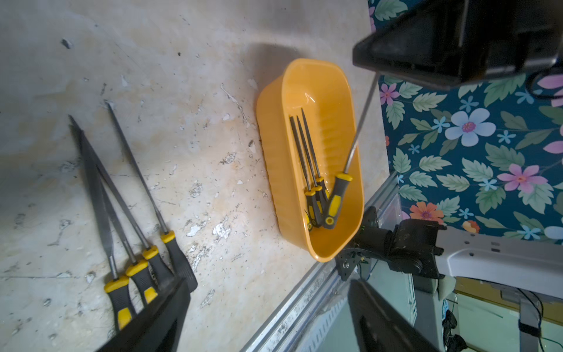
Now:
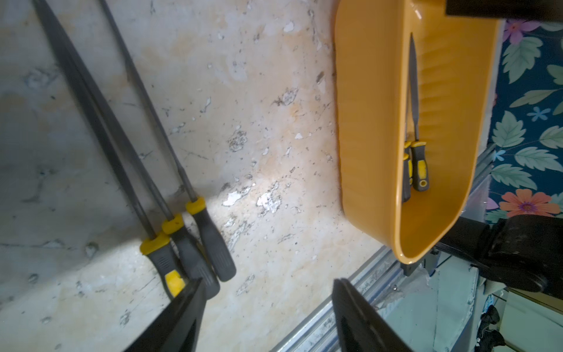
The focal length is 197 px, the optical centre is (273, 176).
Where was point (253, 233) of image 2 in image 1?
[211, 255]
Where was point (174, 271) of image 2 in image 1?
[151, 288]
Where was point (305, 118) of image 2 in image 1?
[243, 170]
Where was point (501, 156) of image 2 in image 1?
[402, 179]
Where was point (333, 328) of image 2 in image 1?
[288, 334]
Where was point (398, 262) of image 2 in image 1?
[335, 270]
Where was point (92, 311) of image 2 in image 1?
[87, 327]
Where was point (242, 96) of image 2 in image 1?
[197, 161]
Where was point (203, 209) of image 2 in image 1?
[173, 239]
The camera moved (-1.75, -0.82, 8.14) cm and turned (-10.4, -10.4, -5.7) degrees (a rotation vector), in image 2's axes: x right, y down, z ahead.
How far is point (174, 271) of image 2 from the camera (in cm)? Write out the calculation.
Same point in image 1: (151, 288)
Lens distortion: small, but non-square pixels can throw off triangulation
Depth ≈ 12.4 cm
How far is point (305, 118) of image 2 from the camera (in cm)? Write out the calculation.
Same point in image 1: (243, 170)
Lens distortion: small
Corrected for the turn = (243, 170) rotated by (10.4, 10.4, 5.7) degrees = (281, 133)
Parallax in x = 281 − 305 = -24 px
Pixels from centre = 281 − 273 = 8 px
Depth = (focal length × move right − pixels from centre × move ahead) / parallax = (197 × (-1.75) − 8 × 8.14) / (-24) = (-344.75 − 65.12) / (-24) = -409.87 / (-24) = 17.1 cm
